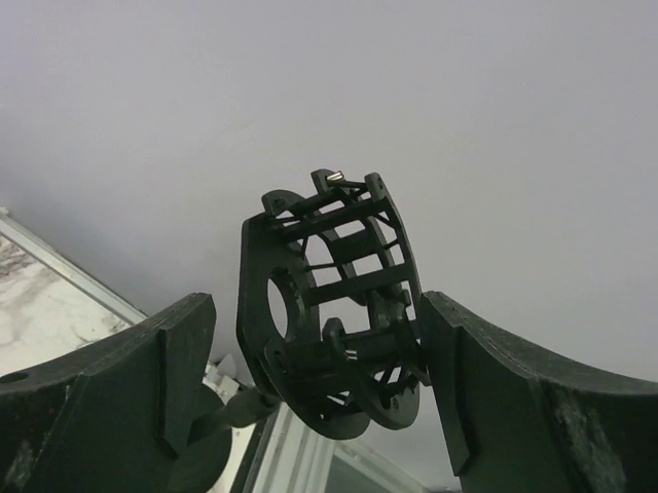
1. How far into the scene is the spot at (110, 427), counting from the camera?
0.078m from the camera.
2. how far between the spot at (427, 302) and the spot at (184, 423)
About 0.085m, straight-line.
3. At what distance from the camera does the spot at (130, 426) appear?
Close to 0.085m.
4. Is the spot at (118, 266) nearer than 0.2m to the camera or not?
No
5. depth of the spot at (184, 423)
Somewhere near 0.117m.
